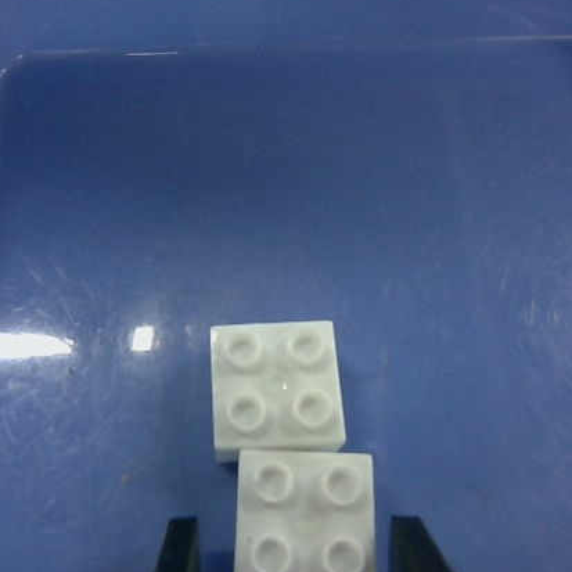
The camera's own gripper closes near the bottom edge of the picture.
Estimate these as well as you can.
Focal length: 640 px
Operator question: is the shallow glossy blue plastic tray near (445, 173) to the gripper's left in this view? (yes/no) No
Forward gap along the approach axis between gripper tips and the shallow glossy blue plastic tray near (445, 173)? Around 6.1 cm forward.
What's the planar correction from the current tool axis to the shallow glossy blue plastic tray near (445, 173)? Move 5.3 cm right and 10.0 cm up.
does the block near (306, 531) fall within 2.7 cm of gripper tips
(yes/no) Yes
